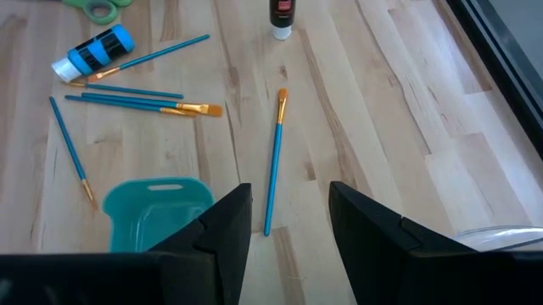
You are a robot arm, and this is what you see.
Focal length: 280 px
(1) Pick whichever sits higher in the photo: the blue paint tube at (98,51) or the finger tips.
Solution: the blue paint tube at (98,51)
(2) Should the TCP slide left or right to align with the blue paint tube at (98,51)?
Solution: left
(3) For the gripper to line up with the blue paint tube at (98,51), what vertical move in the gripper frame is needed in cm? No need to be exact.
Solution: 5 centimetres up
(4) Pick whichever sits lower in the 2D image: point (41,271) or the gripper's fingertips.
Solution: point (41,271)
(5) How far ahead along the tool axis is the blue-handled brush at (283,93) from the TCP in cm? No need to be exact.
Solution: 27 centimetres
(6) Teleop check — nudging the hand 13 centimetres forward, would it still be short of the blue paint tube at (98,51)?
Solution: yep
